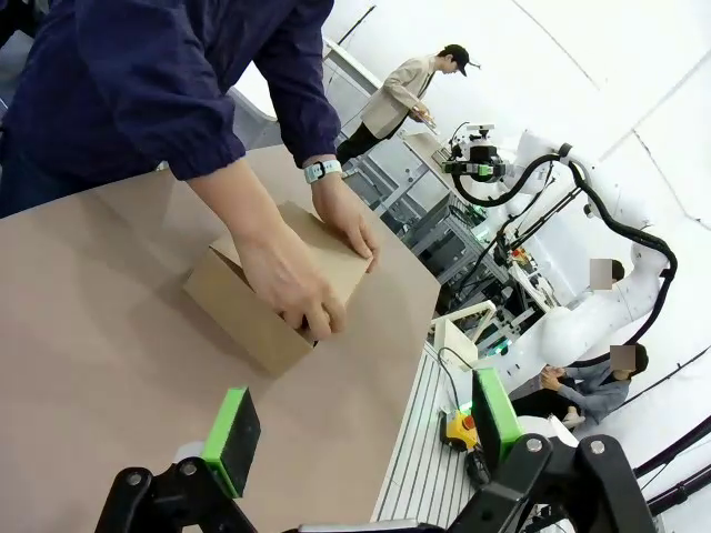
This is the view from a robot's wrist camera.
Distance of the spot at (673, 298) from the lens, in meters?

2.84

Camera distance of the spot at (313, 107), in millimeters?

677

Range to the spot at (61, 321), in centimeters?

35

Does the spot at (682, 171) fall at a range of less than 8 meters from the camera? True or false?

True

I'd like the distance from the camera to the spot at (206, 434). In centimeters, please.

40

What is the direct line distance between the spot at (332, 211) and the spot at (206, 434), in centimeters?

42

